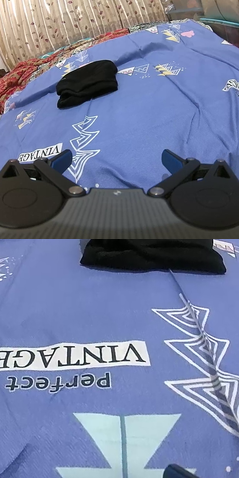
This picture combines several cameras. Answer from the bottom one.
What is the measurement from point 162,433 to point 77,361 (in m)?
0.113

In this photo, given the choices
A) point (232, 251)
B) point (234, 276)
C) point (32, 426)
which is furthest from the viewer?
point (232, 251)

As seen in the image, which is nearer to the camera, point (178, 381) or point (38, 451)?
point (38, 451)

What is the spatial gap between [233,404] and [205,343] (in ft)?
0.297

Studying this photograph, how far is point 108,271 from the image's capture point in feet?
1.323

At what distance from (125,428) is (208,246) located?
13.90 inches

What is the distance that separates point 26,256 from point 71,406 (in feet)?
1.196

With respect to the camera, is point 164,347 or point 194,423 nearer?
point 194,423

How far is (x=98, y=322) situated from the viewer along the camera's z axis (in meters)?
0.304

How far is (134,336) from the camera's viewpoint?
28.7 centimetres

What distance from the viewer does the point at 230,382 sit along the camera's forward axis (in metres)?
0.221

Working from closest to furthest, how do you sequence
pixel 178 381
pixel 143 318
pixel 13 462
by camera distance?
pixel 13 462, pixel 178 381, pixel 143 318

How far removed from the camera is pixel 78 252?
18.14 inches

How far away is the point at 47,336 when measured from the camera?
0.286 meters

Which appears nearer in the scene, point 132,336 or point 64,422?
point 64,422

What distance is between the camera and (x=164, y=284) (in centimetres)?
37.4

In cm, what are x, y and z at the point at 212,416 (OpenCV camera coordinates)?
(7.8, 4.5, 20.9)

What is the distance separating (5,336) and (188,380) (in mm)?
204

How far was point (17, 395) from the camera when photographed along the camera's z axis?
22.4 centimetres

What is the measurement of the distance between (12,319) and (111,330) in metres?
0.125

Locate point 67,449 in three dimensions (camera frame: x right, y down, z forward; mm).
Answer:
(-37, 64, 180)

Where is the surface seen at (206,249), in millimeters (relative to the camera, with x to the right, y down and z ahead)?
(147, -184, 398)

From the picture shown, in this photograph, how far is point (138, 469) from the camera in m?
0.171
